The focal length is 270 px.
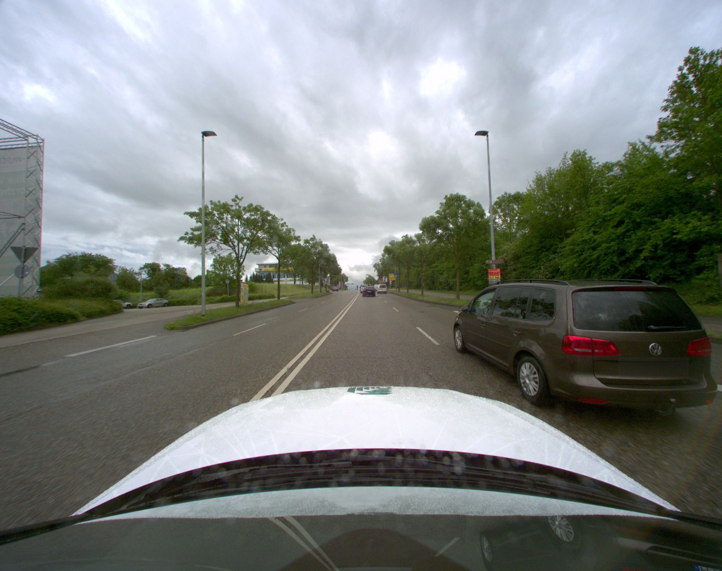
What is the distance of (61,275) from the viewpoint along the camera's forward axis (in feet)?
56.6

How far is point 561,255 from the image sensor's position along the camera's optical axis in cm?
1787

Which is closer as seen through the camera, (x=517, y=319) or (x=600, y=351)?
(x=600, y=351)

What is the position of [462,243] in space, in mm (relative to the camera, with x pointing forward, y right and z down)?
(18977, 6801, -2784)

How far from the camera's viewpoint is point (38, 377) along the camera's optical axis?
17.6 ft

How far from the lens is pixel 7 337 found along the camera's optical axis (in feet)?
31.2

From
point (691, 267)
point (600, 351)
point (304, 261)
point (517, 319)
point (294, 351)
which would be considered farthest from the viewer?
point (304, 261)

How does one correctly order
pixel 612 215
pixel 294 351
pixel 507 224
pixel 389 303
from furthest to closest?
pixel 507 224 → pixel 389 303 → pixel 612 215 → pixel 294 351

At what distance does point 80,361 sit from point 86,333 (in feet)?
18.4

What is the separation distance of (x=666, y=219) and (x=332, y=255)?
39102 millimetres

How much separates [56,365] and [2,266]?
15.4 meters

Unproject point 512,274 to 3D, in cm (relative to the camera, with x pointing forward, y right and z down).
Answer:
(2327, 1264, -80)

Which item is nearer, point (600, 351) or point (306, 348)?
point (600, 351)

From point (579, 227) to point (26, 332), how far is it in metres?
26.5

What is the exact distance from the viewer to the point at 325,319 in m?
12.8

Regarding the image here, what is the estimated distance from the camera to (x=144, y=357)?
6.63m

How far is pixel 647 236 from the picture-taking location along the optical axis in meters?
12.1

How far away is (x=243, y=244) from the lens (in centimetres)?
1848

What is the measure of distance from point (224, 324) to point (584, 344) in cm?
1366

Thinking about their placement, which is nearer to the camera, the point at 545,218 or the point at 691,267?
the point at 691,267

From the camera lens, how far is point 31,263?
14.2m

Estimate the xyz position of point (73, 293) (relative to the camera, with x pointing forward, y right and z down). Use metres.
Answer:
(17.74, -19.24, 0.62)

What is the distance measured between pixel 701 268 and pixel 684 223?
2.08 m
